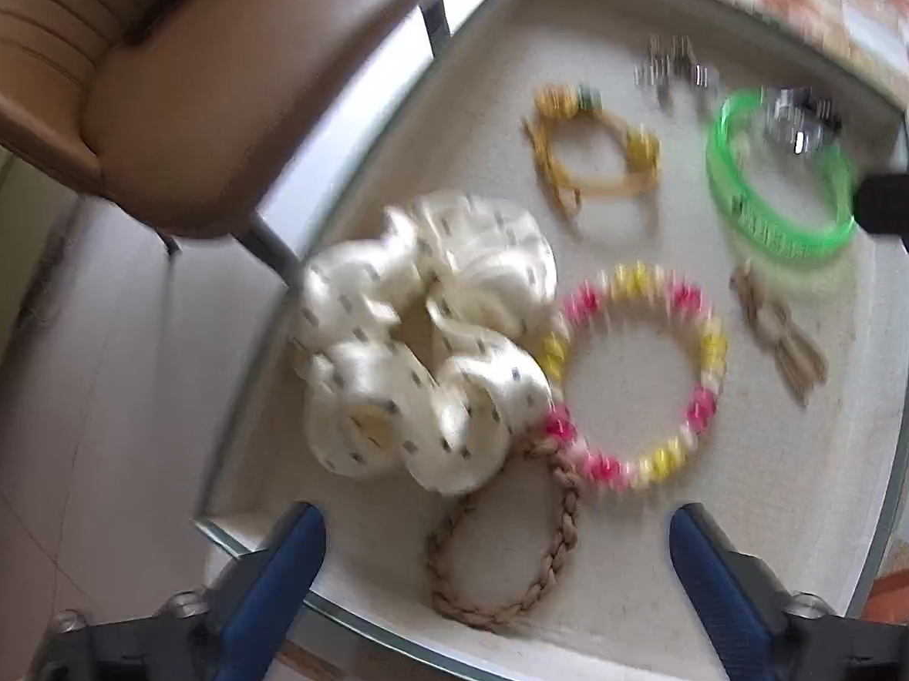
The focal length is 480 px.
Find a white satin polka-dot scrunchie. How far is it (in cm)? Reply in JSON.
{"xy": [480, 259], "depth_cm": 14.5}
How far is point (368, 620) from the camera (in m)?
0.119
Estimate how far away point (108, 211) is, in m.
0.820
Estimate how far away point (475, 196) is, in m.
0.169
